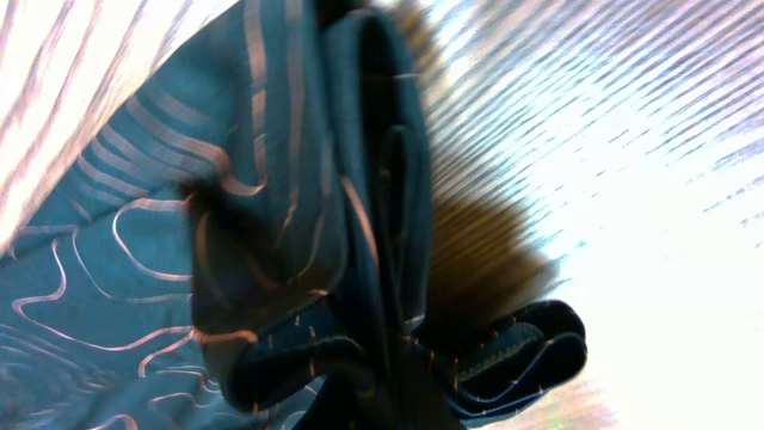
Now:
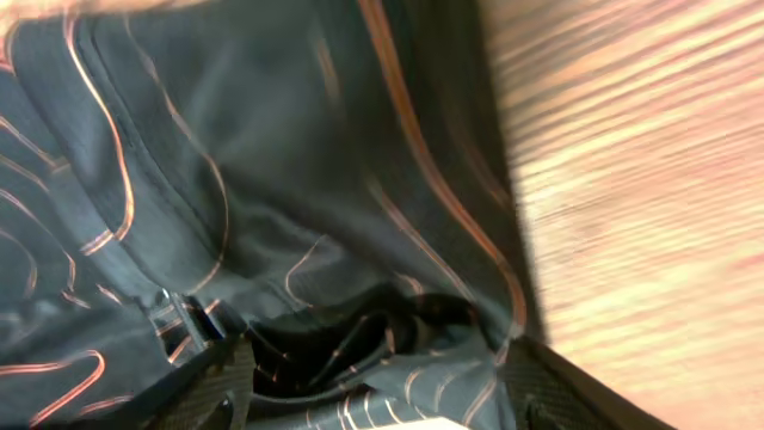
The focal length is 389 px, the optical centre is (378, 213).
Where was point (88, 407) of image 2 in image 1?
out of view
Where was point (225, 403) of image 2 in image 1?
on the gripper
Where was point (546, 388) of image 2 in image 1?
on the gripper
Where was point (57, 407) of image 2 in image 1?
out of view
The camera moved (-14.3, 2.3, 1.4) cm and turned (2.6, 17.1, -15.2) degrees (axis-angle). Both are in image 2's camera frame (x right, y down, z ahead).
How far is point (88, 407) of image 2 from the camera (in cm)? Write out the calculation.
In image 1: out of view, so can't triangulate
Depth: about 19.2 cm
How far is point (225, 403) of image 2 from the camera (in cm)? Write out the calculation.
In image 1: it moves with the camera, so can't triangulate
Depth: about 8.0 cm
